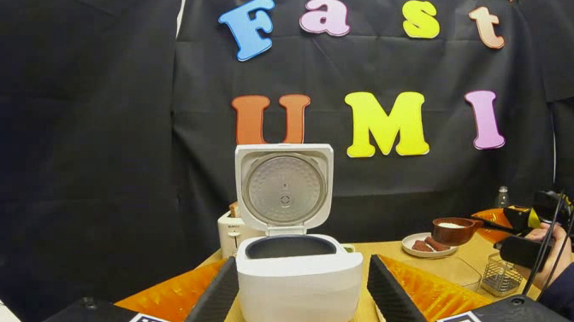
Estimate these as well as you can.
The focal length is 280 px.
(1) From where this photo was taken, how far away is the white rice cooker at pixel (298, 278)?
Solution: I'd estimate 37.9 centimetres.
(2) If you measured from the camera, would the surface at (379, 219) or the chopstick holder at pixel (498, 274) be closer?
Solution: Closer: the chopstick holder at pixel (498, 274)
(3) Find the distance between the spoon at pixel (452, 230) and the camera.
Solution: The camera is 40.9 centimetres from the spoon at pixel (452, 230).
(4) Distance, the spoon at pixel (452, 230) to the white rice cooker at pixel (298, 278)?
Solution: Approximately 28.7 centimetres.
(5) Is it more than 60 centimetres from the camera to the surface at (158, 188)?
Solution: yep
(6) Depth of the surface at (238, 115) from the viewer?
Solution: Approximately 111.6 centimetres.
